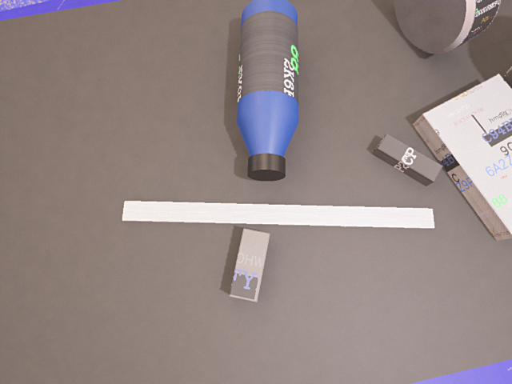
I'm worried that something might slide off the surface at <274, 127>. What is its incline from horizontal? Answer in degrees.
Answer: 27
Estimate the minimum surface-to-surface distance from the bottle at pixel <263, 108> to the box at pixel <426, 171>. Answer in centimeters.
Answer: 7.0
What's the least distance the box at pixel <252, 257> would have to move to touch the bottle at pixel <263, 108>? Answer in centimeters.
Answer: 4.1
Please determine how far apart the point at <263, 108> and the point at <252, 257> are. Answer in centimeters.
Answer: 11.2
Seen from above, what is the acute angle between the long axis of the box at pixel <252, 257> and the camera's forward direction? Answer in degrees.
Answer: 11
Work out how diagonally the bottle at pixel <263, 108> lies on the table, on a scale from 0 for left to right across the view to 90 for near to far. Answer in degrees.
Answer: 88
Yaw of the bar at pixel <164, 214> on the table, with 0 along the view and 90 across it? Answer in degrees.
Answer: 89
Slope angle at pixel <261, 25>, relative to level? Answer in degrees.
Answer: 17
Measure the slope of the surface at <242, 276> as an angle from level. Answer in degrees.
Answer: 0
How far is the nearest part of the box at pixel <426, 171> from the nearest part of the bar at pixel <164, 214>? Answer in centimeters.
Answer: 2.0
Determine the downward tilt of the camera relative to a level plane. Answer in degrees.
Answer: 75
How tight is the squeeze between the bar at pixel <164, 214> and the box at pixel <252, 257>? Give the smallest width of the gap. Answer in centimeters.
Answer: 0.7
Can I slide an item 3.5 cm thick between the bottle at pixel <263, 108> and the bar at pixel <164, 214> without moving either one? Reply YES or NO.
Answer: NO.
